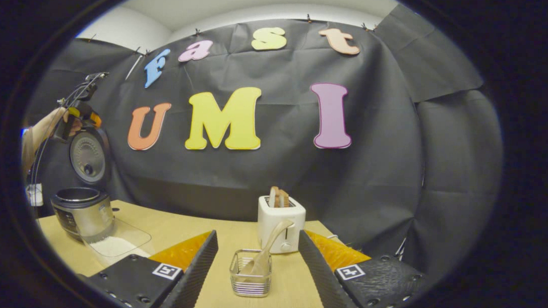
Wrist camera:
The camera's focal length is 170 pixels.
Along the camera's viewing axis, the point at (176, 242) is 15.4 inches out.
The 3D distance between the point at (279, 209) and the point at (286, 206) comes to 2.5 inches.
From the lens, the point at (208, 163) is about 26.1 inches away.
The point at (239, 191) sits 25.3 inches from the camera.
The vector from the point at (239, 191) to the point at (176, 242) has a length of 13.4 inches.
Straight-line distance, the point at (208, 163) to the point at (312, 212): 20.1 inches.
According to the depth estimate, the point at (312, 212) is 26.4 inches from the camera.
